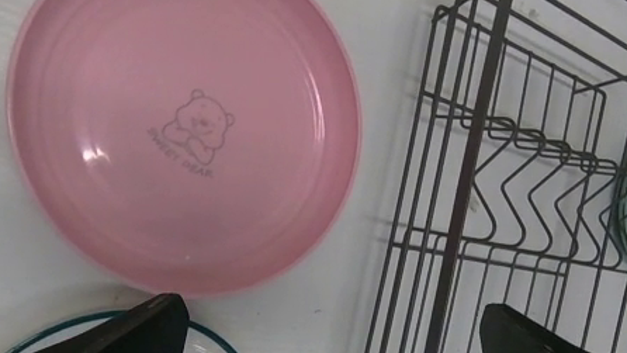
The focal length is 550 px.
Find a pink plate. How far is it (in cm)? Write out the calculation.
Position in the image: (182, 101)
Endpoints: (9, 114), (359, 114)
Size in the image = 359 - 9 = 350 px
Physical size ~ 19.5 cm
Depth = focal length * physical size / size in the image = 550 * 19.5 / 350 = 30.6 cm
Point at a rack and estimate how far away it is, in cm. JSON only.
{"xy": [544, 82], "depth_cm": 48.5}
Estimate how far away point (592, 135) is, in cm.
53.3
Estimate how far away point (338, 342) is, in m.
0.41
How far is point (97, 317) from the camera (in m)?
0.31
